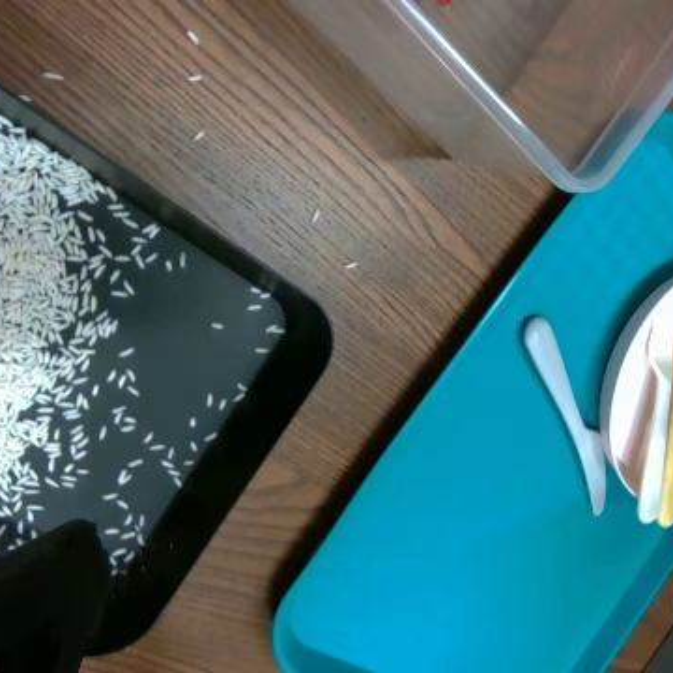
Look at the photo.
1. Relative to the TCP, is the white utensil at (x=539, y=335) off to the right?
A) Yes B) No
A
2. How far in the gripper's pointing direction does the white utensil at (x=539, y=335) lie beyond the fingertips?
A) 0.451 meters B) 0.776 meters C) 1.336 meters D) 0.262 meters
D
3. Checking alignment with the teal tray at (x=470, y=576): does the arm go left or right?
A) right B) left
A
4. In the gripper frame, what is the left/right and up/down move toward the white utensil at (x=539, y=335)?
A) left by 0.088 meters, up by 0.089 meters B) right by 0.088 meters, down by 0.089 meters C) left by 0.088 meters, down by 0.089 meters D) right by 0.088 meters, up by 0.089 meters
B
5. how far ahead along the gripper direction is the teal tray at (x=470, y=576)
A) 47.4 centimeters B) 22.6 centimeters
B
